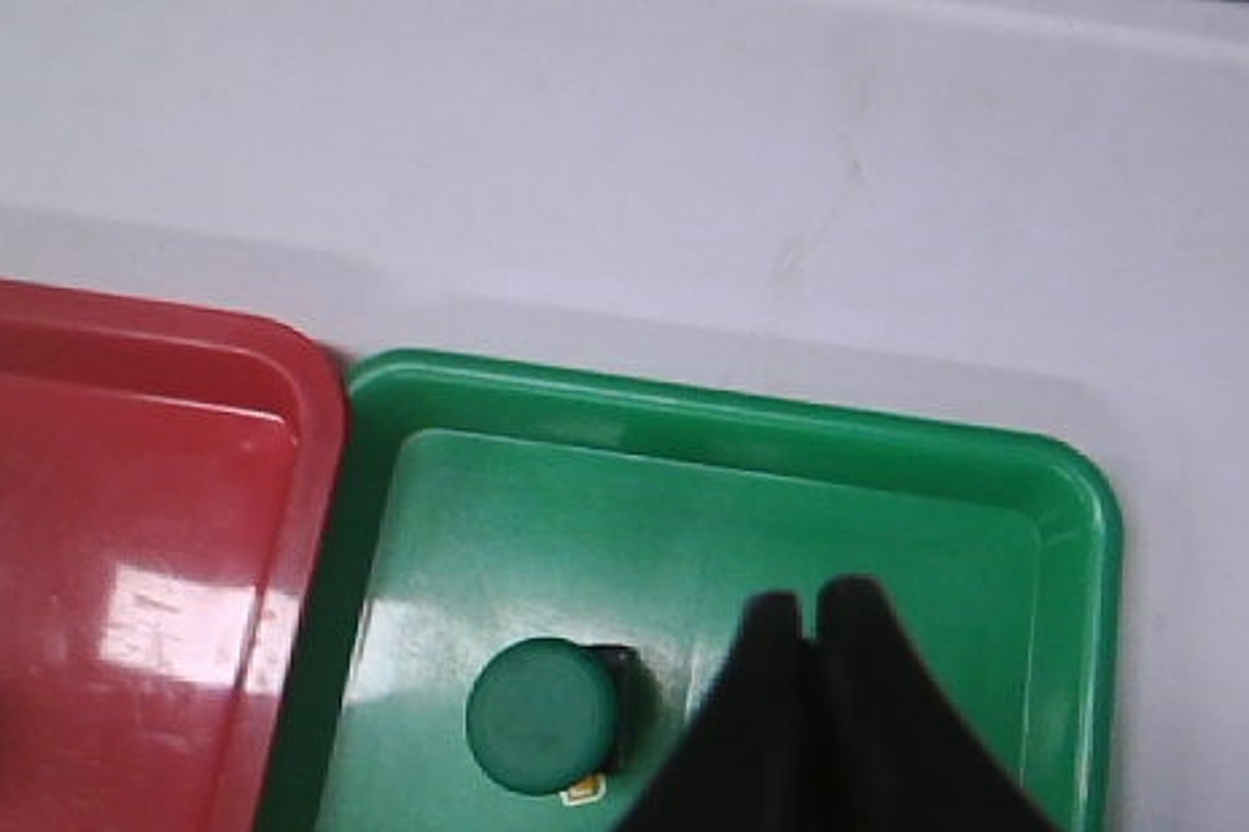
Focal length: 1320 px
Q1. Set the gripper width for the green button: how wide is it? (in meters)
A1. 0.037

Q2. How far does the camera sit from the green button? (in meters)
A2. 0.333

